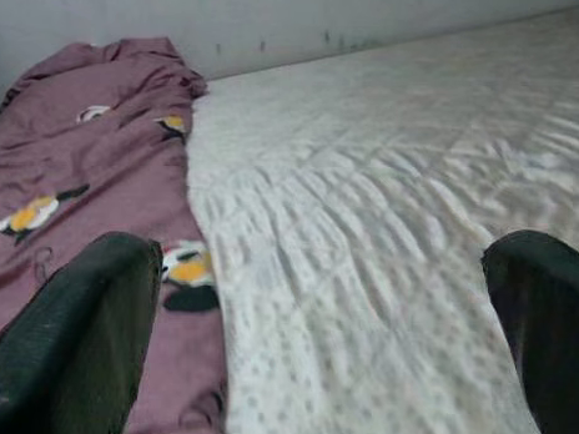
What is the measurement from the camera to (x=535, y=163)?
0.636 meters

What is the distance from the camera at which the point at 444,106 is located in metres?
0.872

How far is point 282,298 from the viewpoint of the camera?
0.482 m

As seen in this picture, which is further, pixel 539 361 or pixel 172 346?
pixel 172 346

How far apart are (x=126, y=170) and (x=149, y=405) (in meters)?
0.492

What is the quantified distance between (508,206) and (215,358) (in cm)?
36.0

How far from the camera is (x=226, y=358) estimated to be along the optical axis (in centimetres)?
42.2

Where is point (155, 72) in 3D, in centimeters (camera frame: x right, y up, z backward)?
(-30.5, 32.8, -116.1)

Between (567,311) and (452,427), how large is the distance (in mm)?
292

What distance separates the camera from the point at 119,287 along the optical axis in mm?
80

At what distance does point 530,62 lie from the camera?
104.2cm

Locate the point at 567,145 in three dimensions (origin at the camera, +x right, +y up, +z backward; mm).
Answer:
(366, 94, -669)

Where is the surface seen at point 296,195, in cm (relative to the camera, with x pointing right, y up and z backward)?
(0.9, 2.8, -66.9)

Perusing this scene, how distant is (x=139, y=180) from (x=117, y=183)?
3.3 centimetres

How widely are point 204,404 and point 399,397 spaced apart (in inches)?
5.45

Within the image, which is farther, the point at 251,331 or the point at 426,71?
the point at 426,71

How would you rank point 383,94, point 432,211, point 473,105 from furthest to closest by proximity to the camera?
1. point 383,94
2. point 473,105
3. point 432,211

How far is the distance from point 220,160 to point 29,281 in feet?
1.181

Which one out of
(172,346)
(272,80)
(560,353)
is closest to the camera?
(560,353)

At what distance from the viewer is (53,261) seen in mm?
555

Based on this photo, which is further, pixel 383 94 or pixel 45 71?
pixel 45 71

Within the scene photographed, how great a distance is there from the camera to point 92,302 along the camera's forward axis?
0.233ft

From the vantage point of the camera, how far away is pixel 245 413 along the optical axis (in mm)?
371
